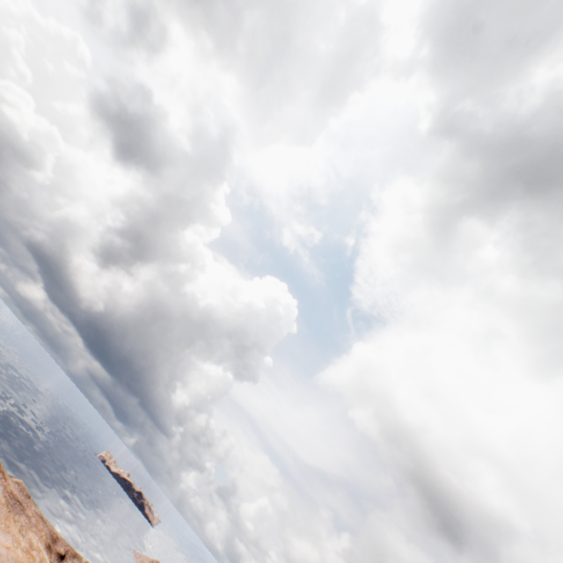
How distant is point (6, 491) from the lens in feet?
87.3

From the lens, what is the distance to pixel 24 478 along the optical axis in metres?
61.7

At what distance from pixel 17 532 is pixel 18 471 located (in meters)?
52.8

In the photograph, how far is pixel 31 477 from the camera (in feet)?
213

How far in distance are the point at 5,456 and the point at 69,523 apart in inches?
842

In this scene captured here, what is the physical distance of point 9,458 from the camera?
61.9 m

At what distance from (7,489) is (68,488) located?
241 ft

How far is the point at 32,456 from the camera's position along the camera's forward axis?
73.1 m

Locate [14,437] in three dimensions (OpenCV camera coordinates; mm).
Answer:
(-68287, 39938, 72000)

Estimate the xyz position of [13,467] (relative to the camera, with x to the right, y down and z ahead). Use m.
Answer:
(-57.84, 40.17, 60.78)

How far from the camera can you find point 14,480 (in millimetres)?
31578

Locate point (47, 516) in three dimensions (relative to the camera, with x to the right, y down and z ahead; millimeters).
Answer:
(-48876, 49059, 58688)

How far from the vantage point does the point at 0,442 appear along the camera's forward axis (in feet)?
209

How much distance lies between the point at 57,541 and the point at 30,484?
41.2 m

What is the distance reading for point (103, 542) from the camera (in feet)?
245

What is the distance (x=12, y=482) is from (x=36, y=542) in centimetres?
688

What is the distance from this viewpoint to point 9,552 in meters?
22.5

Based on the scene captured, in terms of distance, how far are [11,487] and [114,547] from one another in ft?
251
